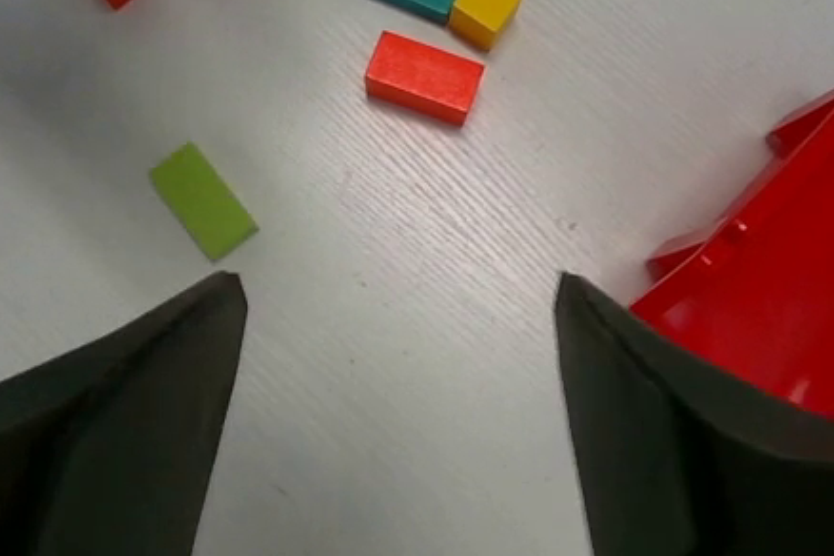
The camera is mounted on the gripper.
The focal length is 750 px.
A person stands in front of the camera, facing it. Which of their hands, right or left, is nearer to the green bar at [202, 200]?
Right.

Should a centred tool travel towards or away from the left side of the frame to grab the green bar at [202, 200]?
Towards.

